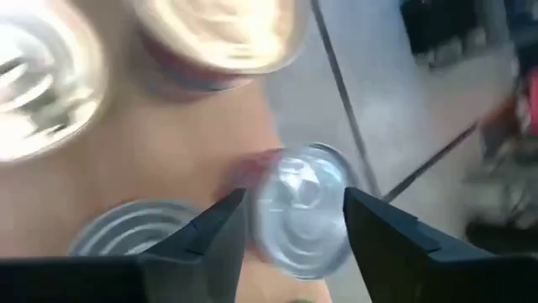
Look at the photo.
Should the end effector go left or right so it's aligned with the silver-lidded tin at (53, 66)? Left, no doubt.
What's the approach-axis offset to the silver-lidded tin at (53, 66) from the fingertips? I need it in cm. 6.4 cm more.
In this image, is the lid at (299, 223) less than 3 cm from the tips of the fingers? No.
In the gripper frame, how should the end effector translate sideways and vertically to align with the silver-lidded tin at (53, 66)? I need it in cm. It's 13.5 cm to the left and 4.8 cm up.
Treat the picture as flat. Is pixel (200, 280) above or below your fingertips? In the picture, pixel (200, 280) is below the fingertips.
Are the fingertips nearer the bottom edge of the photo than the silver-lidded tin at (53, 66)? Yes.
